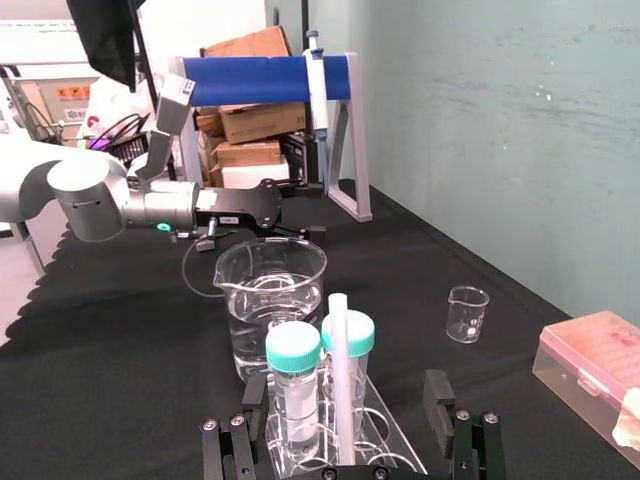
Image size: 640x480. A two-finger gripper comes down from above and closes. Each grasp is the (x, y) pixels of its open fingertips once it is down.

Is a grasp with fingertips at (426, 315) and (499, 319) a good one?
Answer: Yes

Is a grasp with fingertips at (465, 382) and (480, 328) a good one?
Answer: No

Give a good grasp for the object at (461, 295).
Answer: [[436, 312], [493, 325]]

